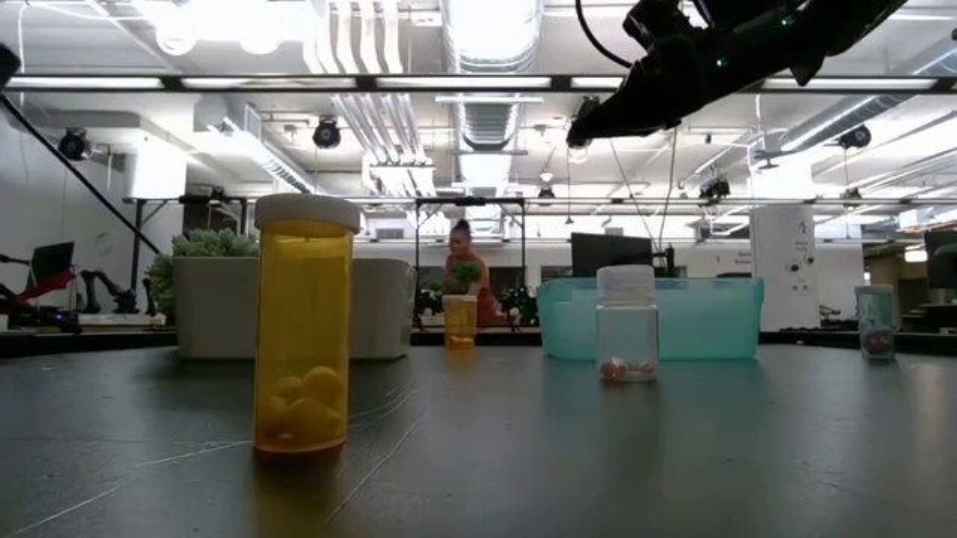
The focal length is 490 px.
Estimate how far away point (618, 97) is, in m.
0.435
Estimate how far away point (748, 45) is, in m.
0.419
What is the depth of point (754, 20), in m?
0.422
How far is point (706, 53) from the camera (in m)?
0.425
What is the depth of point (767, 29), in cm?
41.6
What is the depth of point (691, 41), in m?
0.367
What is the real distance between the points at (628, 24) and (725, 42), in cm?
9.0
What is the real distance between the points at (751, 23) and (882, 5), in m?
0.095
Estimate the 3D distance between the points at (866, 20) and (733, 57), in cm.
10.4
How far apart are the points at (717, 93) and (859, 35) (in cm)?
12.6
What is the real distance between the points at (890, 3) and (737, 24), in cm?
11.2
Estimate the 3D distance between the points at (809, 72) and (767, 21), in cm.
5.8
